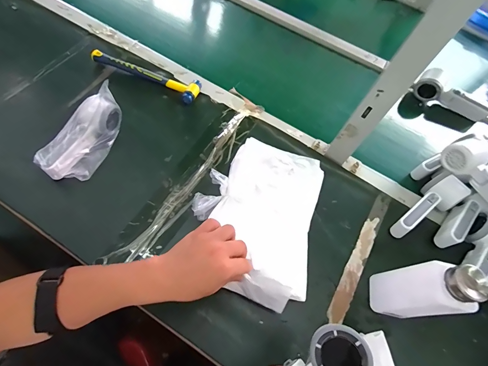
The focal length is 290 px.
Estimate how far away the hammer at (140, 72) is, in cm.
63.2
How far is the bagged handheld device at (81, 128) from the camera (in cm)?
51.9
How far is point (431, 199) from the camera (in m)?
0.504
